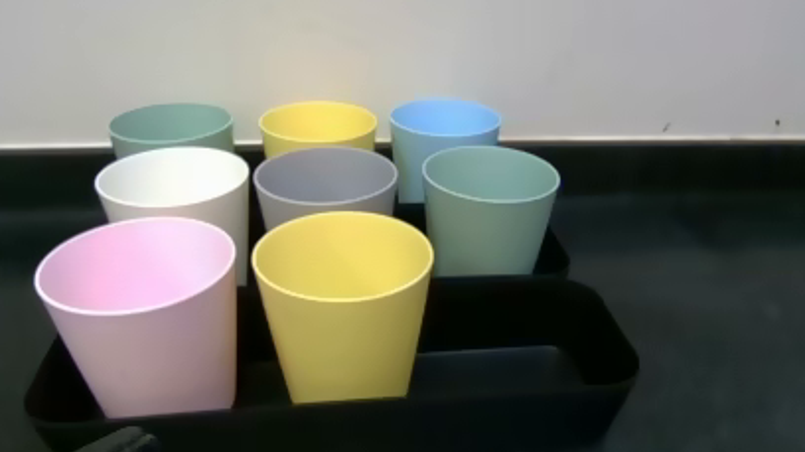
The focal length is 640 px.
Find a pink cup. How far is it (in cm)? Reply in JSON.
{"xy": [139, 314], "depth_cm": 23.0}
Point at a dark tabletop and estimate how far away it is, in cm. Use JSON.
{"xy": [784, 302], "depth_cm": 41.1}
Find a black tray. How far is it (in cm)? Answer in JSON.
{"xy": [575, 411], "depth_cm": 28.2}
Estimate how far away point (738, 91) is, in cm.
50.6
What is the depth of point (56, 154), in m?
0.452
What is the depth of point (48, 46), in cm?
42.1
